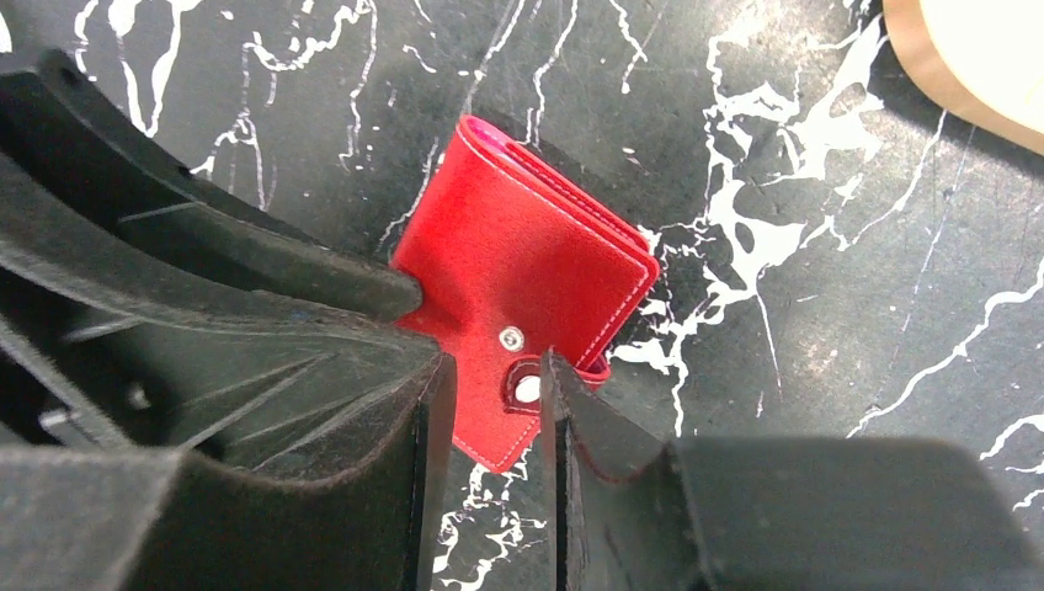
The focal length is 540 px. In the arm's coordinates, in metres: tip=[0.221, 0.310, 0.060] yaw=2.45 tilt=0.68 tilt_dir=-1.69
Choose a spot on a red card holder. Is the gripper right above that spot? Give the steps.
Red card holder: pixel (534, 270)
Where the gripper would land: (535, 327)
Offset right in the image ≈ 0.001 m
Offset up in the image ≈ 0.020 m
Image right, in the arm's axes = (cos(yaw), sin(yaw)) = (cos(2.45), sin(2.45)) = (-0.770, 0.638)
Image up, in the arm's axes = (-sin(yaw), cos(yaw)) = (-0.638, -0.770)
Move = offset right × image right + offset up × image up = 0.001 × (-0.770, 0.638) + 0.020 × (-0.638, -0.770) = (-0.014, -0.015) m
Goal = tip + move = (0.221, 0.310) + (-0.014, -0.015) = (0.207, 0.295) m
Distance to move = √((-0.014)² + (-0.015)²) = 0.021 m
Lined up (within 0.02 m)? 0.021 ≥ 0.02, so no
